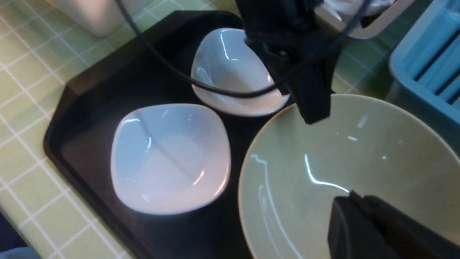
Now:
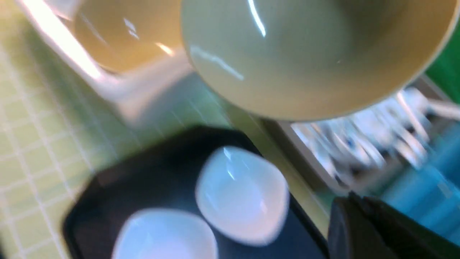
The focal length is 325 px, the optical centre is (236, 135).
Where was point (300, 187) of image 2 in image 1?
hidden
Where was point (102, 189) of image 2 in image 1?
[80, 98]
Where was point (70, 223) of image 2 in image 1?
[55, 142]
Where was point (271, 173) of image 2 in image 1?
hidden
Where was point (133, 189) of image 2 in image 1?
[117, 95]
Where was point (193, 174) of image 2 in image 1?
[182, 67]
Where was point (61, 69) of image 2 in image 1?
out of view
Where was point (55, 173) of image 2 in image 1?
[24, 97]
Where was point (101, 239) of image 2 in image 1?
[95, 152]
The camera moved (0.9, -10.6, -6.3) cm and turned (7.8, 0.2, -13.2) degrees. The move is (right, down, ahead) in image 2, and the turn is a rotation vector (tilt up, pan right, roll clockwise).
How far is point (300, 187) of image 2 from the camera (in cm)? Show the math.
In image 1: hidden, so can't triangulate
Depth ≈ 52.9 cm
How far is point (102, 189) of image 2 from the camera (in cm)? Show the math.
In image 1: (80, 98)
Lens distortion: small
Corrected for the turn = (80, 98) rotated by (-7.8, -0.2, 13.2) degrees = (88, 108)
Parallax in y = 108 - 189 = -81 px
Pixels from centre = 108 - 135 = -27 px
Depth = (focal length * move down - pixels from centre * move ahead) / parallax = (325 * (-10.6) - (-27) * (-6.3)) / (-81) = (-3445 - 170.1) / (-81) = -3615.1 / (-81) = 44.6 cm
